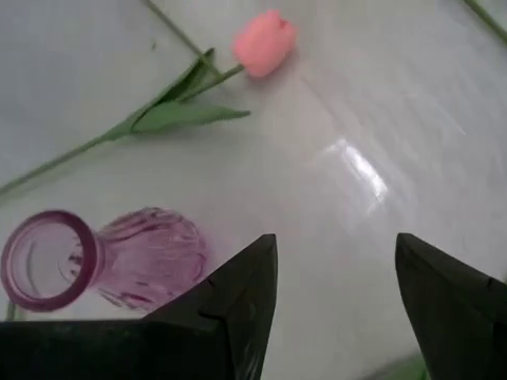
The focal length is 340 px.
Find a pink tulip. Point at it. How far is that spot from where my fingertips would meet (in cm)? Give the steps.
Where the fingertips would meet: pixel (338, 249), depth ≈ 10.9 cm
Pink tulip: pixel (263, 45), depth ≈ 22.9 cm
Forward = object depth − fingertip depth = 22.9 − 10.9 = 12.0 cm
Right of the fingertips ≈ -3.9 cm
Down from the fingertips ≈ -11.7 cm
Distance = √(forward² + right² + down²) = √(12.0² + (-3.9)² + (-11.7)²) = 17.2 cm
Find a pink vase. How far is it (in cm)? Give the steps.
Location: (138, 260)
Edge pixels: (2, 259), (205, 259)
Span in pixels = 205 − 2 = 203 px
Actual span ≈ 9.1 cm
Distance from the camera = focal length × actual span ÷ span in pixels = 340 × 9.1 ÷ 203 = 15.2 cm
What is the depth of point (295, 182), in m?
0.23
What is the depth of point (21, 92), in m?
0.28
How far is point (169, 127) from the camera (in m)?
0.25
